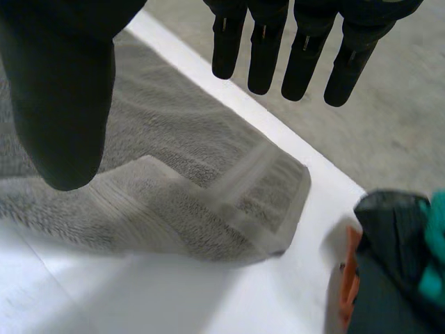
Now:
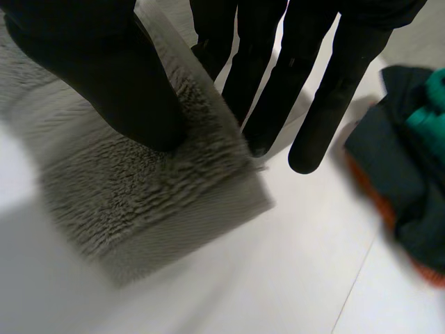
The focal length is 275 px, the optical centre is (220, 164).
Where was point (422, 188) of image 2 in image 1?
out of view
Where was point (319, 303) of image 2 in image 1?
out of view
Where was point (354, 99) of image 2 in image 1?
[331, 228]
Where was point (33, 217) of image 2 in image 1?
out of view
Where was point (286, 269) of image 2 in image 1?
out of view
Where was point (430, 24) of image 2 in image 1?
[373, 132]
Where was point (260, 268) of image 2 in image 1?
out of view
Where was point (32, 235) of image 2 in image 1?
out of view
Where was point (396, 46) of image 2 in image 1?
[348, 154]
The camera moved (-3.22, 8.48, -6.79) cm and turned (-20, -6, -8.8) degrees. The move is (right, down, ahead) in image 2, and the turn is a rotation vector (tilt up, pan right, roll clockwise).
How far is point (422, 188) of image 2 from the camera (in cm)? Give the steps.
In image 1: out of view, so can't triangulate
Estimated depth: about 26.3 cm
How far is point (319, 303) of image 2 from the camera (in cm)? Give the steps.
In image 1: out of view, so can't triangulate
Estimated depth: about 22.1 cm
